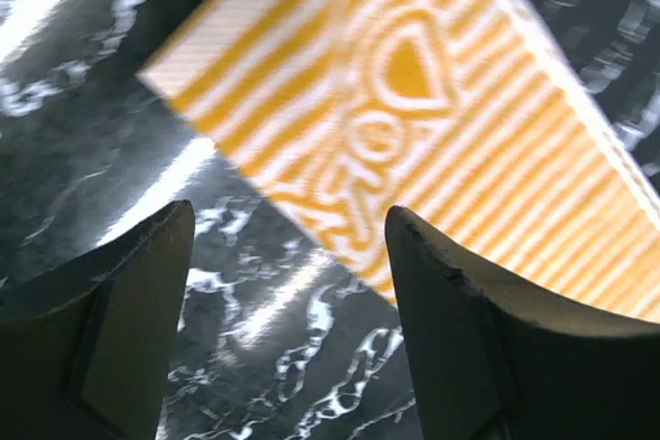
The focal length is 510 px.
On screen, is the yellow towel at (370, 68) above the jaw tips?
yes
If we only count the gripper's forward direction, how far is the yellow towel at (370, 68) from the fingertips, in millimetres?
127 mm
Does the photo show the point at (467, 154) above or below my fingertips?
above
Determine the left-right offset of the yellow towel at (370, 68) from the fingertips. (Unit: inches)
right 1.6 in
